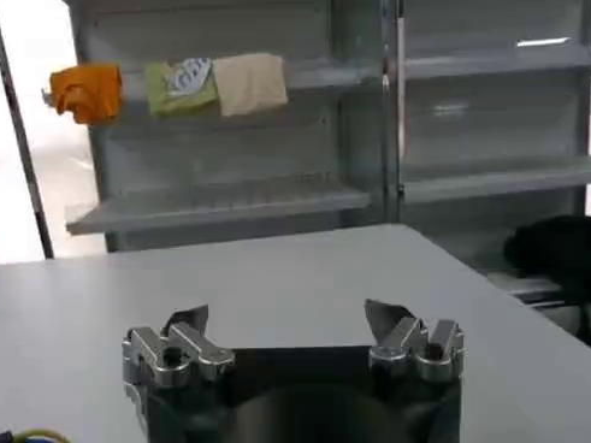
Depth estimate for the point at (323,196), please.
Roughly 124.2 centimetres
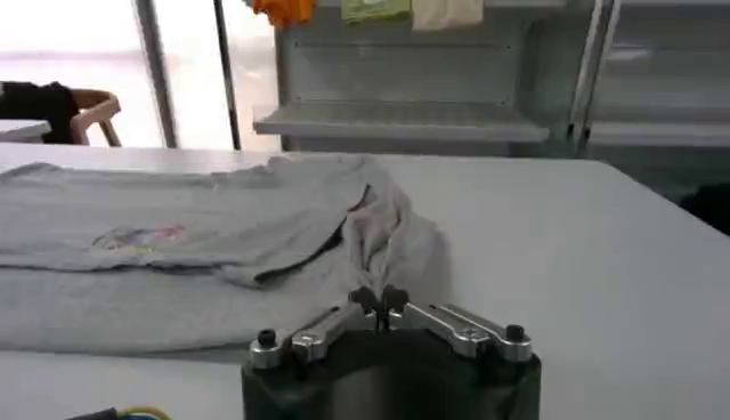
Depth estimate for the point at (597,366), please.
Roughly 23.1 centimetres
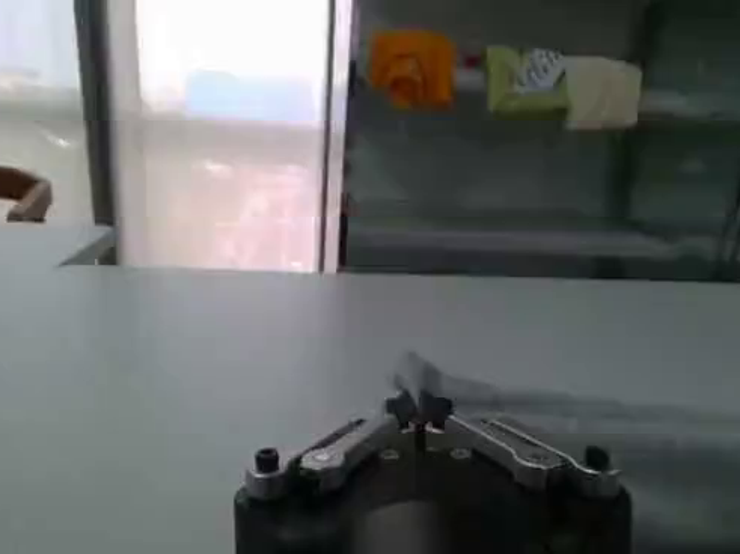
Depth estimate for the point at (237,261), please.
Roughly 174.0 centimetres
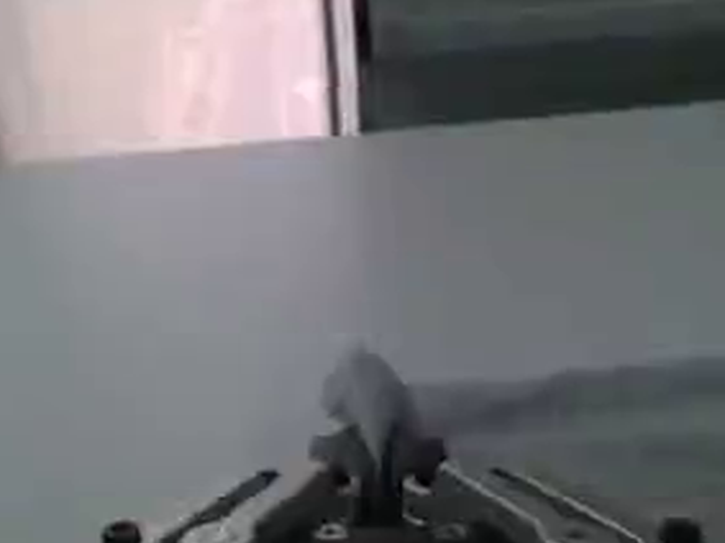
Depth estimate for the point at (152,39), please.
Roughly 153.6 centimetres
